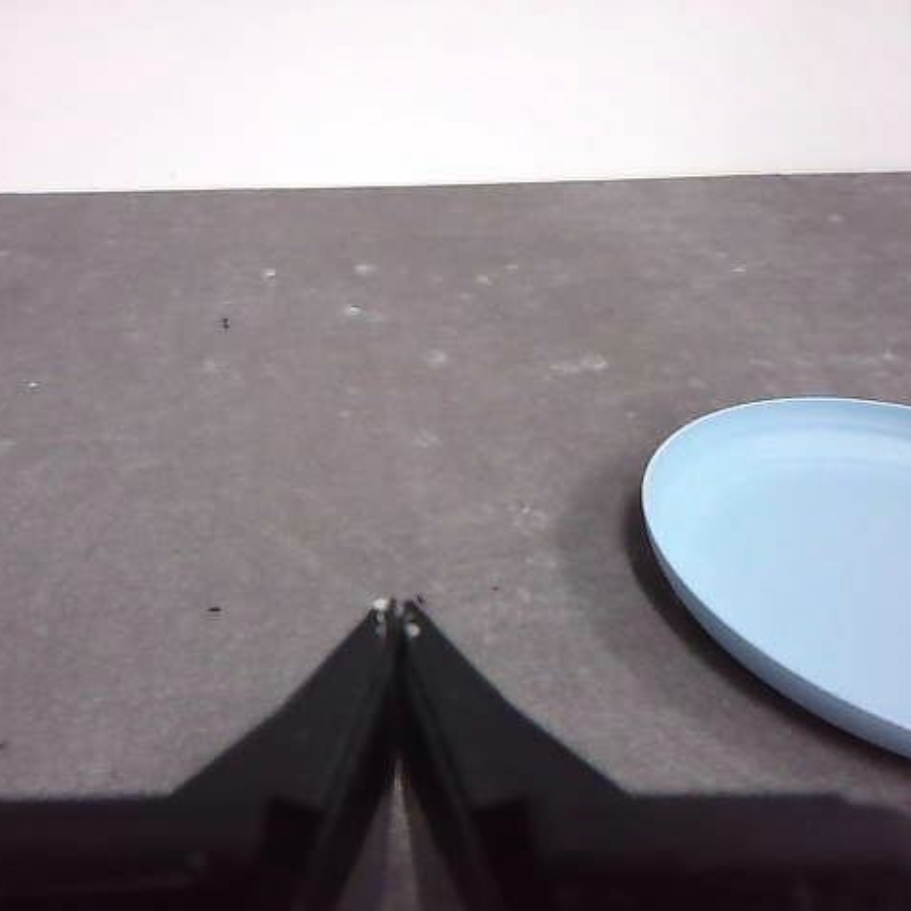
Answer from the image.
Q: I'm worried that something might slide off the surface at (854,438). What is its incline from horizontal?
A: approximately 38°
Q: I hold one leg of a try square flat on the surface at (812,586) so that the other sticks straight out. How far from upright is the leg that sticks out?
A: approximately 1°
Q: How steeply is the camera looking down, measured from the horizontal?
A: approximately 32°
